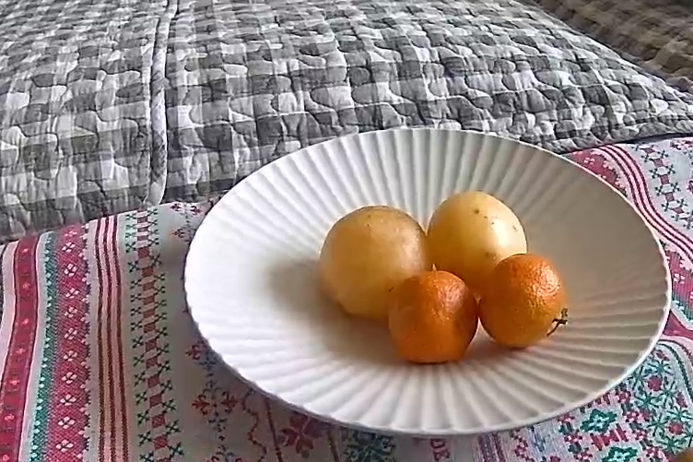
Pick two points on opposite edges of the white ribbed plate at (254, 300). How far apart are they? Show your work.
Actual size ≈ 20.9 cm
Edge pixels: (185, 282), (668, 282)
Size in the image = 668 − 185 = 483 px
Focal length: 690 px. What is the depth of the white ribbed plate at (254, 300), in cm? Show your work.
Distance from the camera = focal length × actual size ÷ size in the image = 690 × 20.9 ÷ 483 = 29.9 cm
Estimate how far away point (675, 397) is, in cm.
27.7
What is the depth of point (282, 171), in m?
0.353
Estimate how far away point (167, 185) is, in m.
0.385
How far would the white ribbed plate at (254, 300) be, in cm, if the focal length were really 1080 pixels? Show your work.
Distance from the camera = focal length × actual size ÷ size in the image = 1080 × 20.9 ÷ 483 = 46.7 cm
